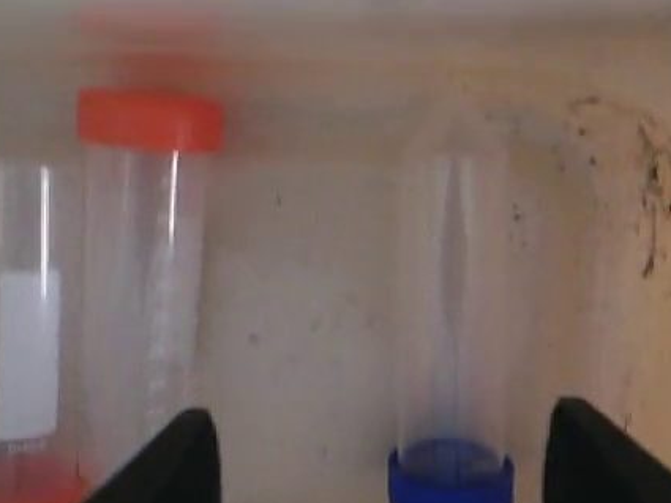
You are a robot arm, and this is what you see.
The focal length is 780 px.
how much do i slide the jaws over and up or down so they're lined up on the orange cap at pixel 122,117
I need it in millimeters.

left 62mm, then up 36mm

What's the approach-axis offset to the orange cap at pixel 122,117 from the fingertips, in millimeters?

91mm

